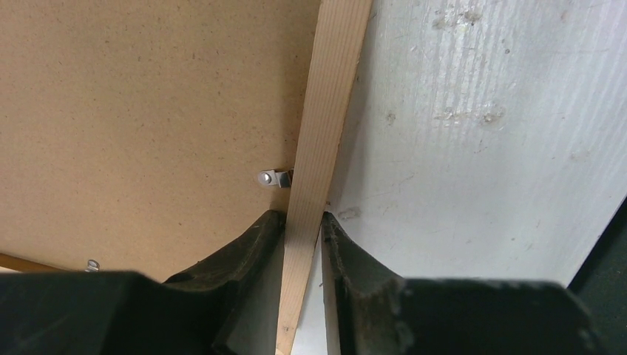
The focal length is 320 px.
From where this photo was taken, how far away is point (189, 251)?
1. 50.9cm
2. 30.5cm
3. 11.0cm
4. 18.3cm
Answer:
4
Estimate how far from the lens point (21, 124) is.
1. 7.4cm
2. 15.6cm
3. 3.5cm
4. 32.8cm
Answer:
2
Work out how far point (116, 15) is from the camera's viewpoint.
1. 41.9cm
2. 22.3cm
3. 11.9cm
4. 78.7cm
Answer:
3
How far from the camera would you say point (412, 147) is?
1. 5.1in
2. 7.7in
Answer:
1
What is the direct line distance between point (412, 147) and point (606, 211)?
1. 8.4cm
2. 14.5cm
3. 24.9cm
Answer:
1
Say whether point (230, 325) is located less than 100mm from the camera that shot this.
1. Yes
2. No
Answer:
1
